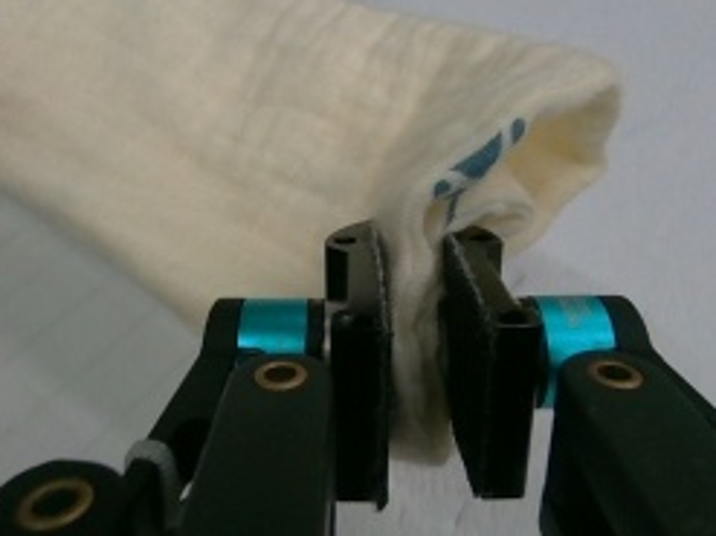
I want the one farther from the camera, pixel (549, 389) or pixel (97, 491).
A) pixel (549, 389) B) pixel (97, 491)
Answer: A
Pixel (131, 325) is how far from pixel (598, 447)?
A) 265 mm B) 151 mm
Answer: B
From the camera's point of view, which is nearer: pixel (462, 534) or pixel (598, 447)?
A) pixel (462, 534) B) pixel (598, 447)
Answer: B
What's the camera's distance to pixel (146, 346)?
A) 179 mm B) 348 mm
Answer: A
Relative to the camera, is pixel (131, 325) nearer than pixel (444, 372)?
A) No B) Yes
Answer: A
